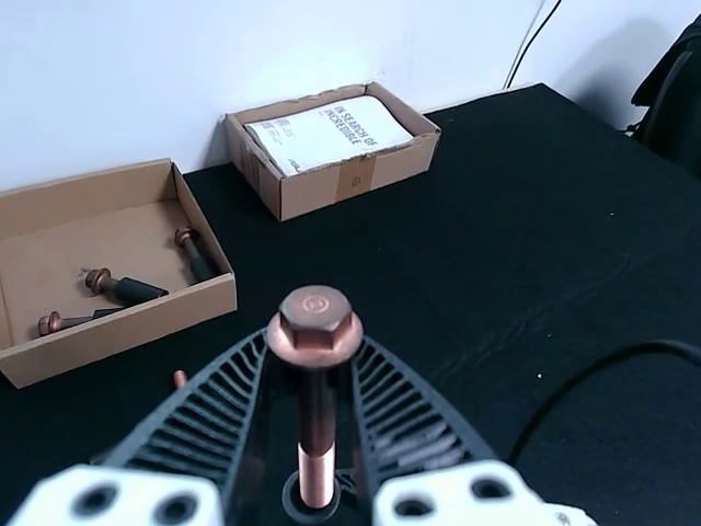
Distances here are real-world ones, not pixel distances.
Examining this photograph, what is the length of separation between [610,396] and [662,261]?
0.663 ft

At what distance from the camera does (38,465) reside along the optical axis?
332 mm

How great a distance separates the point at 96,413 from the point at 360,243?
0.280m

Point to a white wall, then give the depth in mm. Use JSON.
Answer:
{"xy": [131, 66], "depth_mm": 458}

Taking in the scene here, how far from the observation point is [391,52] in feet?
2.009

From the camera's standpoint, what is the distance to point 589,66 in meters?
0.867

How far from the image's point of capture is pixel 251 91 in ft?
1.771

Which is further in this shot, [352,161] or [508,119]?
[508,119]

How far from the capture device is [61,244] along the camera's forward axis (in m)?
0.472

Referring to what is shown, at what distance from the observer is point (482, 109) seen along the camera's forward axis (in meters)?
0.743

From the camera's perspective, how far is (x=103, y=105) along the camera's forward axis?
467 millimetres

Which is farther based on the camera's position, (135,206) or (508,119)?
(508,119)

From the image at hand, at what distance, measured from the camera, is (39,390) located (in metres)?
0.373

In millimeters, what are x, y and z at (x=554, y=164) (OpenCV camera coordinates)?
(266, -134, 649)

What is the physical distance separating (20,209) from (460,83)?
1.879 ft

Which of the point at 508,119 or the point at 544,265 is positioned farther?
the point at 508,119

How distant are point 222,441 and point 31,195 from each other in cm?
47.0

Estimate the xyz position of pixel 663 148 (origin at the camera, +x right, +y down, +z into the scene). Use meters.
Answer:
(0.534, -0.203, 0.849)
